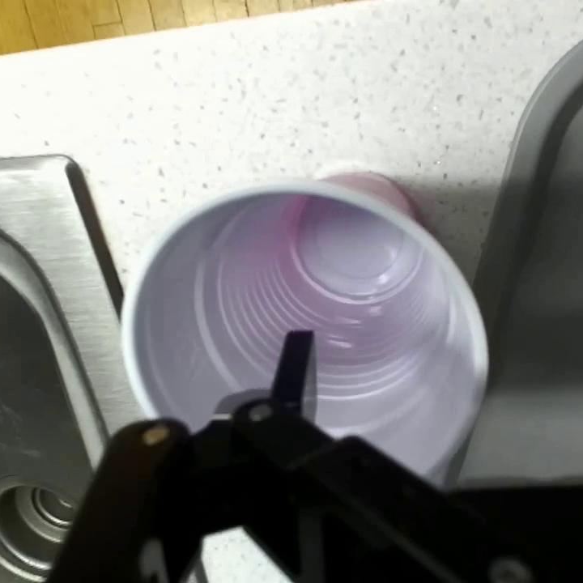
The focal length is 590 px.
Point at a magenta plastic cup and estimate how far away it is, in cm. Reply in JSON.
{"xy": [302, 256], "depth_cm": 26.1}
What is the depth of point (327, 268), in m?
0.264
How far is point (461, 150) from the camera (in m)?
0.240
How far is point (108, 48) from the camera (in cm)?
24.2
